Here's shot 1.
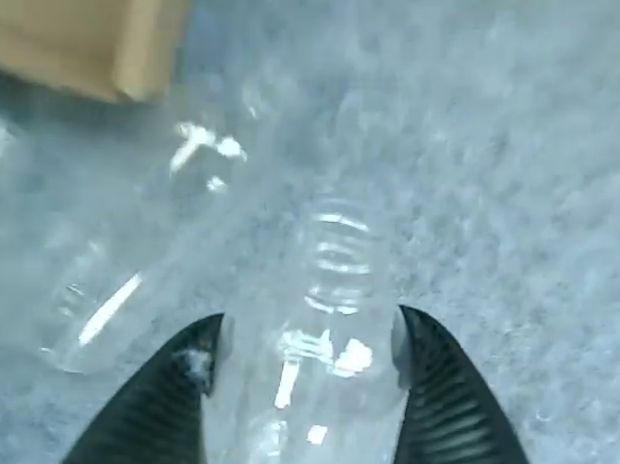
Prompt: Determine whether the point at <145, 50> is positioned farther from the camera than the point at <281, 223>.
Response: Nope.

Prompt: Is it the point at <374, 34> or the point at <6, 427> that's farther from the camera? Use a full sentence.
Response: Of the point at <374, 34> and the point at <6, 427>, the more distant from the viewpoint is the point at <6, 427>.

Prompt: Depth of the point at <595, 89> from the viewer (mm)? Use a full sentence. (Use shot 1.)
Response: The point at <595, 89> sits 168 millimeters from the camera.

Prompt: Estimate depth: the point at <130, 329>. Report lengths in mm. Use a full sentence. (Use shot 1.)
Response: From the look of it, the point at <130, 329> is 195 millimeters from the camera.

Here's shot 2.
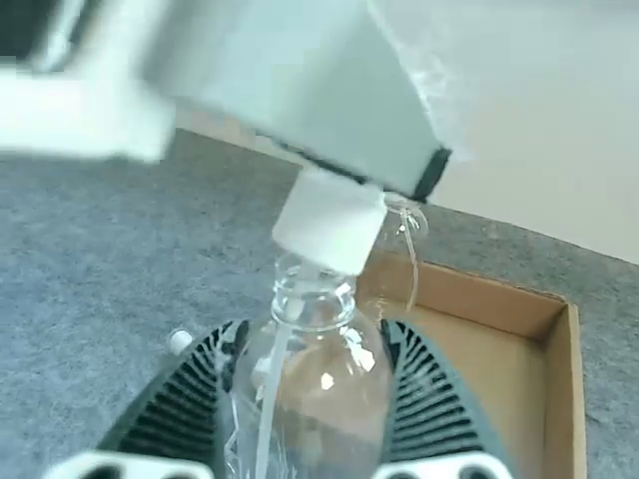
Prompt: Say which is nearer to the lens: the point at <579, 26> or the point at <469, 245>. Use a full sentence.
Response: Of the point at <469, 245> and the point at <579, 26>, the one nearer the lens is the point at <579, 26>.

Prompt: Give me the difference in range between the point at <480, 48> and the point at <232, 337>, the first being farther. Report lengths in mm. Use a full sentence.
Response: Relative to the point at <232, 337>, the point at <480, 48> is further back by 298 millimeters.

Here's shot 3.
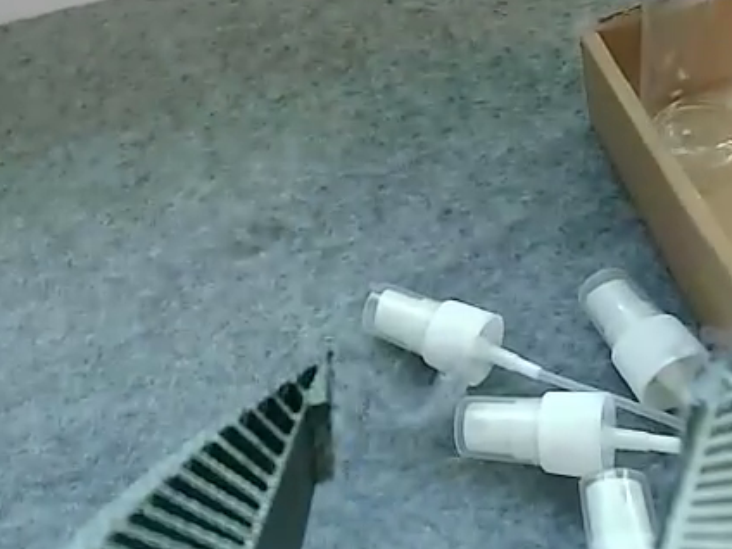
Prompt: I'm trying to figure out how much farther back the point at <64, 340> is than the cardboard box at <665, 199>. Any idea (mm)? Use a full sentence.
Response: Along the optical axis, the point at <64, 340> is offset behind the cardboard box at <665, 199> by 64 millimeters.

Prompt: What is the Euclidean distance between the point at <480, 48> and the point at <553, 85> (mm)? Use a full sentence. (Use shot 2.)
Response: The point at <553, 85> lies at a distance from the point at <480, 48> of about 71 millimeters.

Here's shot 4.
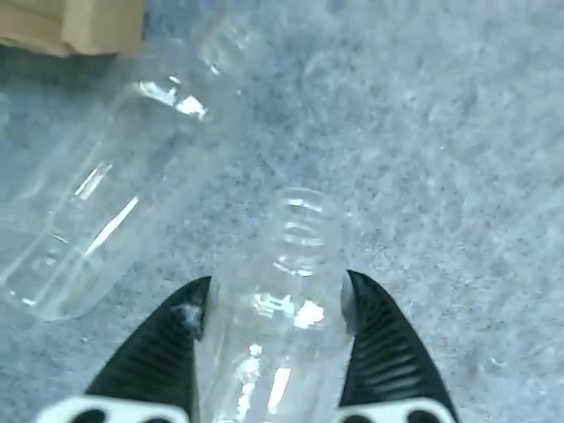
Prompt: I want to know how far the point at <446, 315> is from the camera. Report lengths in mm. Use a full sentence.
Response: The distance from the camera to the point at <446, 315> is 169 millimeters.

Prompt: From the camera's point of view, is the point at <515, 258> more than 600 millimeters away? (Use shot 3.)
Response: Nope.

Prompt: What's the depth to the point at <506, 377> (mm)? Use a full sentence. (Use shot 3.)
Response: Along the camera's viewing axis, the point at <506, 377> is 242 millimeters out.

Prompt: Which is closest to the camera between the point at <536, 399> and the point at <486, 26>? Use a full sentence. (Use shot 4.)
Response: When the point at <536, 399> and the point at <486, 26> are compared by distance to the camera, the closer is the point at <486, 26>.

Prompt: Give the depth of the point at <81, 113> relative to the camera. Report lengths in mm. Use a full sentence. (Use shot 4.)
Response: From where the picture was taken, the point at <81, 113> is about 139 millimeters away.

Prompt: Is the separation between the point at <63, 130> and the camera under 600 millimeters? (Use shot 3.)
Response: Yep.

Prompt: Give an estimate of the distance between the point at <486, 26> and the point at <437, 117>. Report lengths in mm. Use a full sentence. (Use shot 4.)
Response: Taking depth into account, the point at <486, 26> and the point at <437, 117> are 31 millimeters apart.

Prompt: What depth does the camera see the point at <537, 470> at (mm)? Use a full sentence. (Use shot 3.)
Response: Along the camera's viewing axis, the point at <537, 470> is 222 millimeters out.

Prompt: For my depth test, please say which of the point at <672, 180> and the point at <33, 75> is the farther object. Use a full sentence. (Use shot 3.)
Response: Measured from the camera, the farther of the point at <672, 180> and the point at <33, 75> is the point at <33, 75>.

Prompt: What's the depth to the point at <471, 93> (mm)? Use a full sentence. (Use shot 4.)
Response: The point at <471, 93> appears at a camera distance of 136 millimeters.

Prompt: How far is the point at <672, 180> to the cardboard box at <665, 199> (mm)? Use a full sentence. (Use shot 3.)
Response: From the point at <672, 180> to the cardboard box at <665, 199> it is 11 millimeters.

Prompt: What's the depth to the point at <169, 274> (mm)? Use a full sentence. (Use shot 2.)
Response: The camera is separated from the point at <169, 274> by 373 millimeters.

